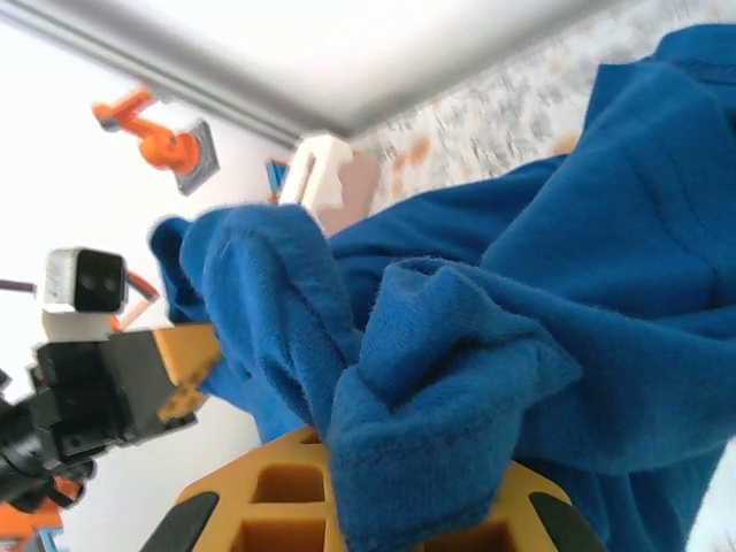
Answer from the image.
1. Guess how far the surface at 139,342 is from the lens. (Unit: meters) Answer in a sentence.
The camera sees the surface at 139,342 at a depth of 0.263 m.
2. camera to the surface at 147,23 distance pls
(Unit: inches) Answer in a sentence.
Along the camera's viewing axis, the surface at 147,23 is 25.7 in out.
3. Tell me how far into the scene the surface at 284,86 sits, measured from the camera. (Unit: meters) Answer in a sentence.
The distance between the lens and the surface at 284,86 is 0.736 m.
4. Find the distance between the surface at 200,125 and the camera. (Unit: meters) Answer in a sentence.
The depth of the surface at 200,125 is 0.728 m.
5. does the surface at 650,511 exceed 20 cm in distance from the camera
No
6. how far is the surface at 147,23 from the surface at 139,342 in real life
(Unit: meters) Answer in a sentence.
A straight line from the surface at 139,342 to the surface at 147,23 would be 0.594 m long.
